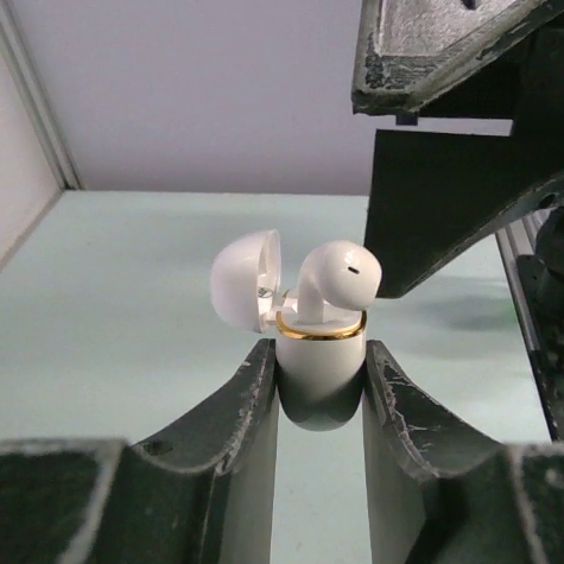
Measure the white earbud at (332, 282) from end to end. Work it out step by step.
Actual size ~ 1.9 cm
Endpoints: (299, 282), (379, 282)
Size in pixels = 379 - 299 = 80 px
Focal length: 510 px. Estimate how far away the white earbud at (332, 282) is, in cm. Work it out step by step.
Depth = focal length * actual size / size in pixels = 510 * 1.9 / 80 = 12.1 cm
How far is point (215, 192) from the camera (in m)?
0.858
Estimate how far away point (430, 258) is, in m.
0.154
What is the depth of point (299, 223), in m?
0.784
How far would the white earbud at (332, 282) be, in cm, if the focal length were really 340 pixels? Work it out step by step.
Depth = focal length * actual size / size in pixels = 340 * 1.9 / 80 = 8.1 cm
